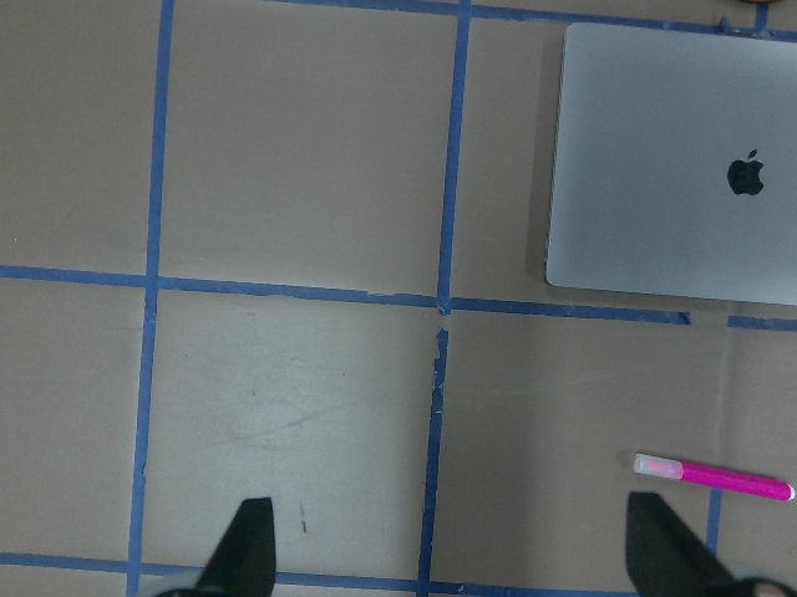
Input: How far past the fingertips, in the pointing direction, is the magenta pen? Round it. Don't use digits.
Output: thirty centimetres
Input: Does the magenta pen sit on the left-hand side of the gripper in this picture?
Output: no
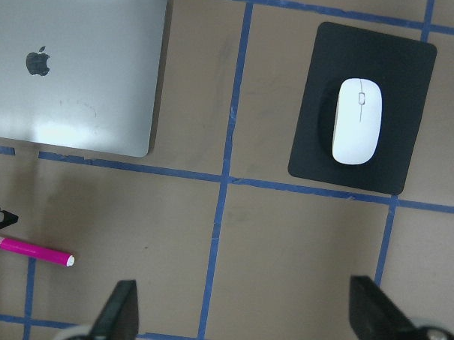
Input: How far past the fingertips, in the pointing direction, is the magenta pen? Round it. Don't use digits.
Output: thirty centimetres
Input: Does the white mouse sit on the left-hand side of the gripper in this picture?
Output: no
